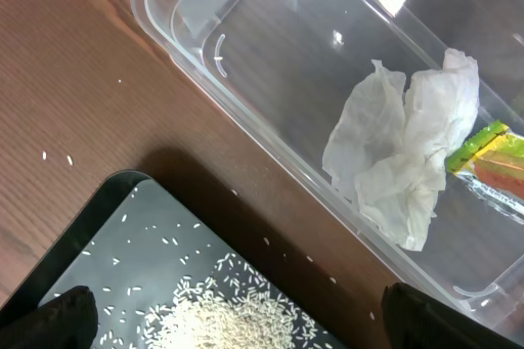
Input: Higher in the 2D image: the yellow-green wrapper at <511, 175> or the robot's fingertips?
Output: The yellow-green wrapper at <511, 175>.
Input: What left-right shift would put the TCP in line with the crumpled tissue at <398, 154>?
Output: 11.0 cm right.
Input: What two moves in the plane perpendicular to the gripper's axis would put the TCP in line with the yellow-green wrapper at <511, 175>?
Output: 19.0 cm right, 2.2 cm down.
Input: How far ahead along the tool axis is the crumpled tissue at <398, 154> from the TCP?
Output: 13.9 cm.
